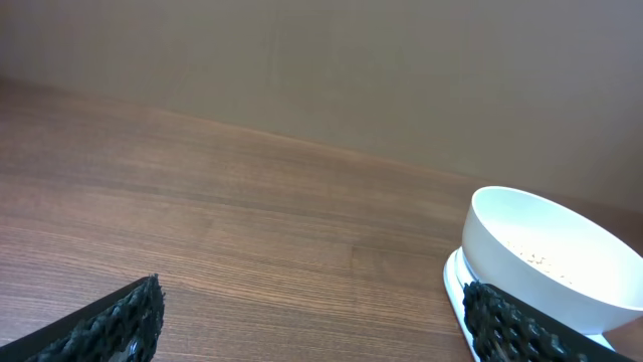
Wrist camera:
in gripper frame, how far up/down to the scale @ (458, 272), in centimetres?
Down by 16.1 centimetres.

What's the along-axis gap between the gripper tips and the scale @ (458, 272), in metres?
Approximately 0.192 metres.

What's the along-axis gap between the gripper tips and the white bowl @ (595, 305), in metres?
Approximately 0.106 metres.

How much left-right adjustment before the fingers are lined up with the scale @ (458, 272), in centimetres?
Right by 14.2 centimetres.

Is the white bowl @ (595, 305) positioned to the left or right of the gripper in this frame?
Right.

